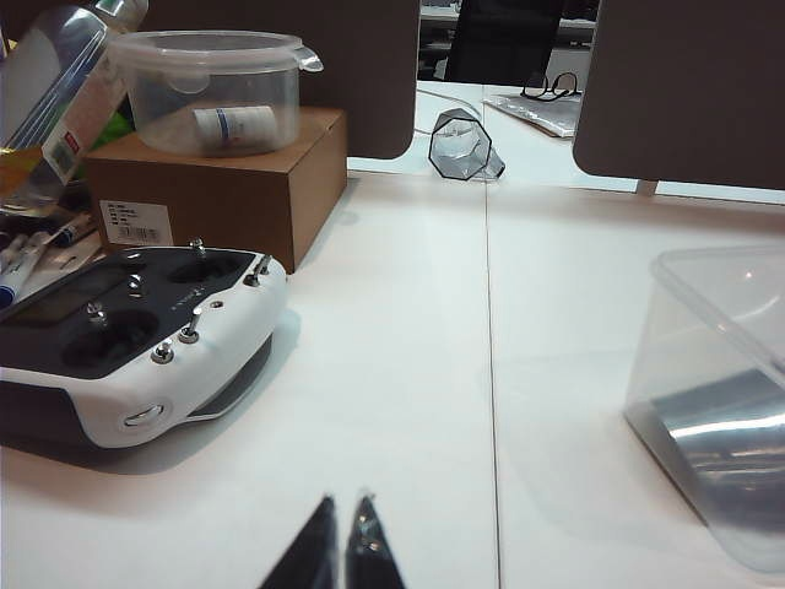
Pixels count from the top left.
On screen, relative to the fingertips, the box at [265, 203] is higher.
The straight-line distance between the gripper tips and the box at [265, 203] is 390 millimetres.
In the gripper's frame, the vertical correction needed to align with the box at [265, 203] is 74 millimetres down.
